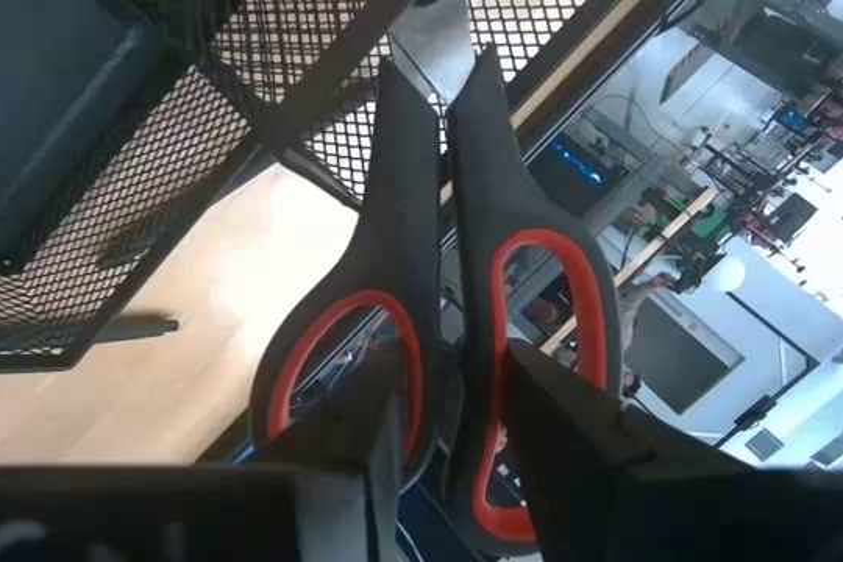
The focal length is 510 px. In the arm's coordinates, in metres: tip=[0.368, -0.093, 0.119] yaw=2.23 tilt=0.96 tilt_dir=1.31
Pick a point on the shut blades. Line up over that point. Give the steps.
Shut blades: at (433, 46)
Where the gripper would land: (149, 53)
Offset right in the image ≈ 0.039 m
Offset up in the image ≈ 0.032 m
Image right, in the arm's axes = (cos(yaw), sin(yaw)) = (cos(2.23), sin(2.23)) = (-0.612, 0.790)
Image up, in the arm's axes = (-sin(yaw), cos(yaw)) = (-0.790, -0.612)
Move = offset right × image right + offset up × image up = 0.039 × (-0.612, 0.790) + 0.032 × (-0.790, -0.612) = (-0.049, 0.011) m
Target = tip + move = (0.368, -0.093) + (-0.049, 0.011) = (0.319, -0.082) m
Length of the move = √((-0.049)² + 0.011²) = 0.050 m
Lined up to begin with (within 0.02 m)? 0.050 ≥ 0.02, so no
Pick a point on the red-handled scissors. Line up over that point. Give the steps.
Red-handled scissors: at (433, 234)
Where the gripper would land: (149, 53)
Offset right in the image ≈ 0.012 m
Offset up in the image ≈ 0.019 m, ignoring height (the point only appears below the landing spot because of the viewpoint)
Image right, in the arm's axes = (cos(yaw), sin(yaw)) = (cos(2.23), sin(2.23)) = (-0.612, 0.790)
Image up, in the arm's axes = (-sin(yaw), cos(yaw)) = (-0.790, -0.612)
Move = offset right × image right + offset up × image up = 0.012 × (-0.612, 0.790) + 0.019 × (-0.790, -0.612) = (-0.022, -0.002) m
Target = tip + move = (0.368, -0.093) + (-0.022, -0.002) = (0.346, -0.095) m
Length of the move = √((-0.022)² + (-0.002)²) = 0.022 m
Lined up to begin with (within 0.02 m)? 0.022 ≥ 0.02, so no
